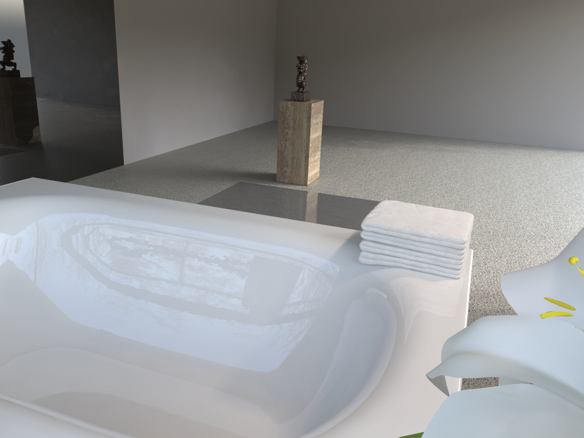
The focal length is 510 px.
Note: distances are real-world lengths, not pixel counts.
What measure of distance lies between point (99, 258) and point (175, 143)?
3.68 meters

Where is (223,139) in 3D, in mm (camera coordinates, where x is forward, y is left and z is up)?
(6259, 844, 922)

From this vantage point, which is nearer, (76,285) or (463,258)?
(463,258)

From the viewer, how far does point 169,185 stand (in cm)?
418

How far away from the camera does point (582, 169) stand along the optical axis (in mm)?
5497

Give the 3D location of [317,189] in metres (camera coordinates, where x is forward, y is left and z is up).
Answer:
(4.24, -0.21, 0.20)

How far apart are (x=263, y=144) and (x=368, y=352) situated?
4.85m

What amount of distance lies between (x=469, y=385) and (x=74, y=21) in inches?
150

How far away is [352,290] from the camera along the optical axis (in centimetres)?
162

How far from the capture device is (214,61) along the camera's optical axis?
6.06 metres

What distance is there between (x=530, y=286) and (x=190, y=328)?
167cm

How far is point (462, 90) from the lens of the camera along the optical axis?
273 inches

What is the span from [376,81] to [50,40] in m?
4.70

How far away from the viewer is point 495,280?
8.82 feet

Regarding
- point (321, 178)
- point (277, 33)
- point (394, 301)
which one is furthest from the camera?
point (277, 33)

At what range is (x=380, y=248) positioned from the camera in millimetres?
1561

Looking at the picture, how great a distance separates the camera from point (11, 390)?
1655mm

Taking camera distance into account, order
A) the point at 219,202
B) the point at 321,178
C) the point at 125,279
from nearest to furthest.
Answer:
the point at 125,279 < the point at 219,202 < the point at 321,178

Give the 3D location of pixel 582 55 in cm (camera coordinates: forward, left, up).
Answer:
(634, -364, 198)

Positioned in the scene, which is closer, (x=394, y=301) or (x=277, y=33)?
(x=394, y=301)

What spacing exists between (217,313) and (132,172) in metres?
3.02

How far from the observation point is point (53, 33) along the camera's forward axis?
3.78 metres
